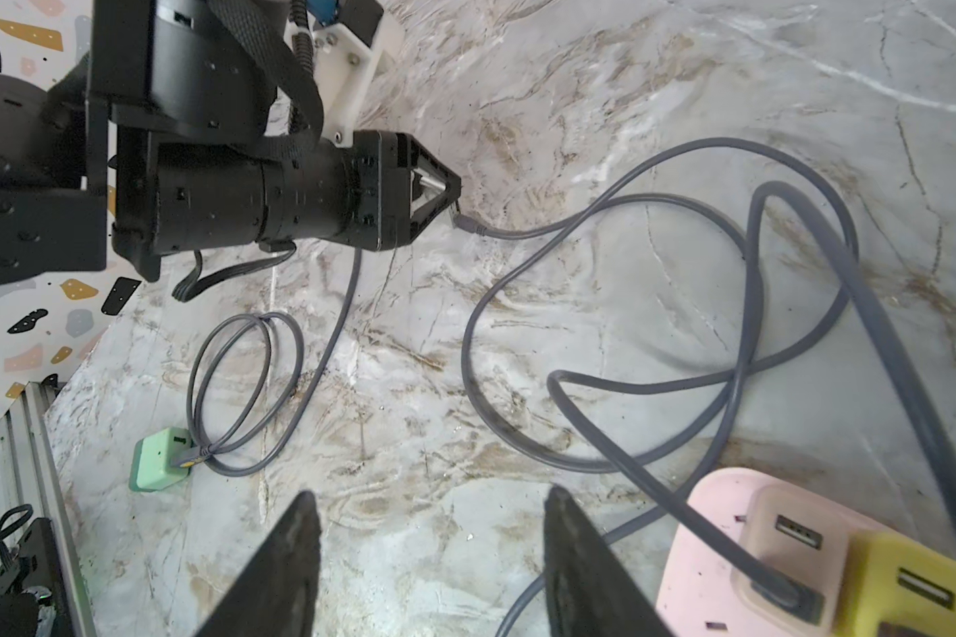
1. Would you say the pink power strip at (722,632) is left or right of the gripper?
right
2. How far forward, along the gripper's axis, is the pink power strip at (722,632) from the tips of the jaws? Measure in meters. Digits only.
0.040
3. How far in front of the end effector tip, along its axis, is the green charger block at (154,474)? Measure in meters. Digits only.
0.203
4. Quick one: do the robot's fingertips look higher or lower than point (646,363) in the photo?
lower
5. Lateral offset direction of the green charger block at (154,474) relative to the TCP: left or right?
left
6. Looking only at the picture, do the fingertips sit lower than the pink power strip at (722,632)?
no
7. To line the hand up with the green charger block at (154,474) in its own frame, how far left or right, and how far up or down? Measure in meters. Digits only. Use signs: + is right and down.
-0.236, 0.240
